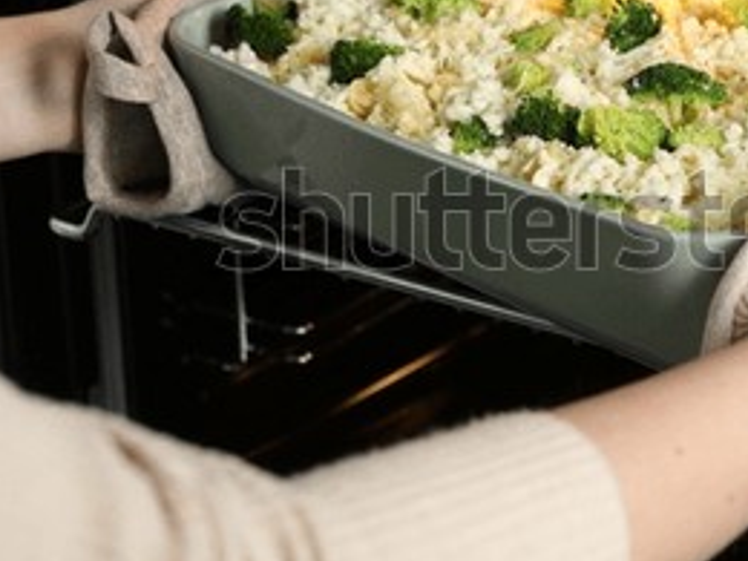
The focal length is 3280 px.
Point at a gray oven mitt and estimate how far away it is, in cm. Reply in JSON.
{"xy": [153, 90], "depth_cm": 127.8}
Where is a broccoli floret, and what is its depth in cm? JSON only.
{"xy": [677, 84], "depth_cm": 123.6}
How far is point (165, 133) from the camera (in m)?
1.284
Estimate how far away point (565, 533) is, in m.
1.030
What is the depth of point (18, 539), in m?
0.973
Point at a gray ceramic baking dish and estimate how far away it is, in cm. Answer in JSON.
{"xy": [467, 197], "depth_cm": 120.5}
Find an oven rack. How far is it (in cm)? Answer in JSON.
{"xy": [490, 306], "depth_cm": 124.4}
